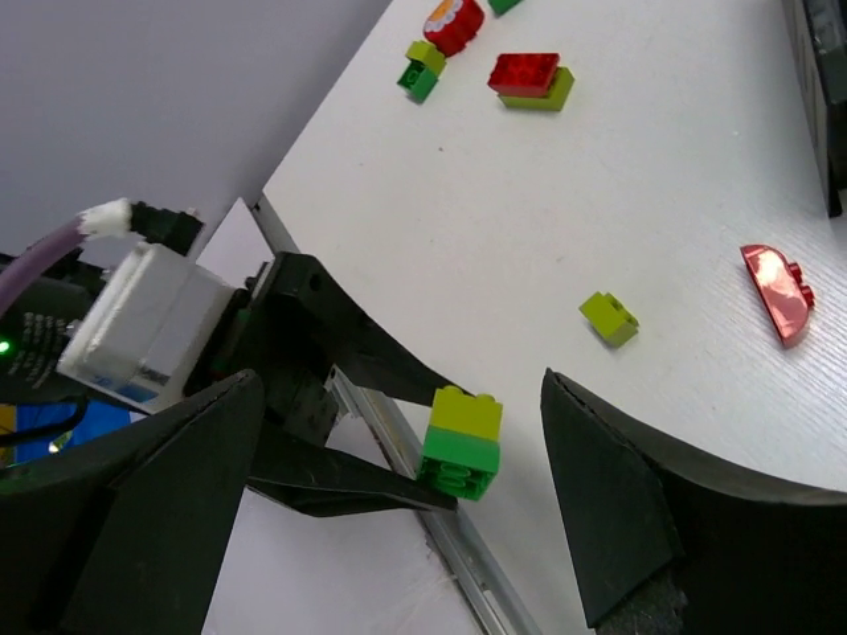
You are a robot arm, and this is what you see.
[request] If the two objects were actually the same size, which would look bigger in the image, the lime-green brick @ (616, 324) or the green brick @ (459, 463)?
[1] the lime-green brick
[2] the green brick
[reply] 2
[request] Which would survive longer if the image were gradually cropped from the left: the green brick @ (459, 463) or the lime-green brick @ (616, 324)?
[1] the lime-green brick
[2] the green brick
[reply] 1
[request] If this photo were printed on clear film and viewed from the back, would the lime-green brick @ (616, 324) be on the right or left of the green brick @ (459, 463)?
[1] left
[2] right
[reply] 1
[request] Picture a shutter sliding down over the image from the top. Which gets covered first: the lime-green brick @ (616, 324) or the green brick @ (459, 463)?
[1] the lime-green brick
[2] the green brick
[reply] 1
[request] If this photo were converted to a disparity image with closer points shown lighter, which would be darker, the lime-green brick @ (616, 324) or the green brick @ (459, 463)?
[1] the green brick
[2] the lime-green brick
[reply] 2
